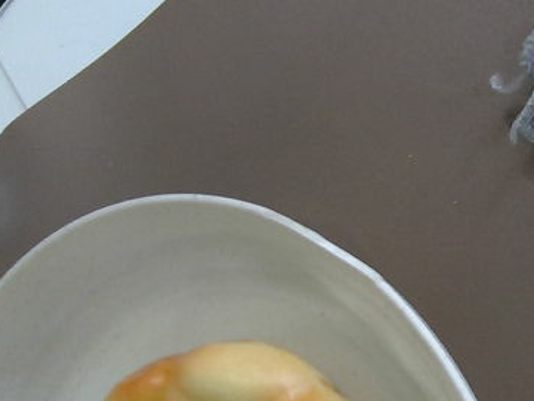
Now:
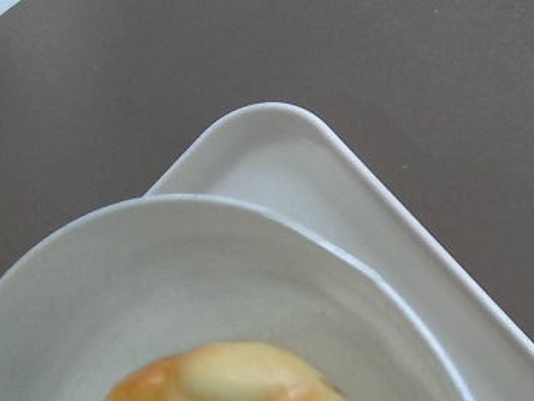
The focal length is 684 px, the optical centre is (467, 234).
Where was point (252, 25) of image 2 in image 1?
[247, 148]
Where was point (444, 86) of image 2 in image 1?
[410, 231]
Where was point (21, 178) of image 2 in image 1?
hidden
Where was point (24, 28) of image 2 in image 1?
[46, 120]
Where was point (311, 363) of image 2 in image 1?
moved
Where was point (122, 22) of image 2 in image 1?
[133, 128]
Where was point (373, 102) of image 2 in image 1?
[348, 237]
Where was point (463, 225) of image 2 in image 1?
hidden
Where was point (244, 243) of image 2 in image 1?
moved
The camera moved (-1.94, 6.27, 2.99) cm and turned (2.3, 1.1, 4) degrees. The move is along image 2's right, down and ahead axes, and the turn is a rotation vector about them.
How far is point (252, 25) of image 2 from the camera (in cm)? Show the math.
In image 1: (247, 148)
Lens distortion: small
Without the rotation = (247, 148) rotated by (-2.3, -1.1, -4) degrees = (229, 191)
Disparity in y = 191 − 25 = 166 px
Pixels from centre = 191 − 234 = -43 px
Depth = (focal length × move down − pixels from centre × move ahead) / disparity = (684 × 6.27 − (-43) × 2.99) / 166 = (4288.68 − (-128.57)) / 166 = 4417.25 / 166 = 26.6 cm
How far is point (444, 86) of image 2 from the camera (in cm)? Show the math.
In image 1: (410, 231)
Lens distortion: small
Without the rotation = (410, 231) rotated by (-2.3, -1.1, -4) degrees = (398, 263)
Disparity in y = 263 − 86 = 177 px
Pixels from centre = 263 − 234 = 29 px
Depth = (focal length × move down − pixels from centre × move ahead) / disparity = (684 × 6.27 − 29 × 2.99) / 177 = (4288.68 − 86.71) / 177 = 4201.97 / 177 = 23.7 cm
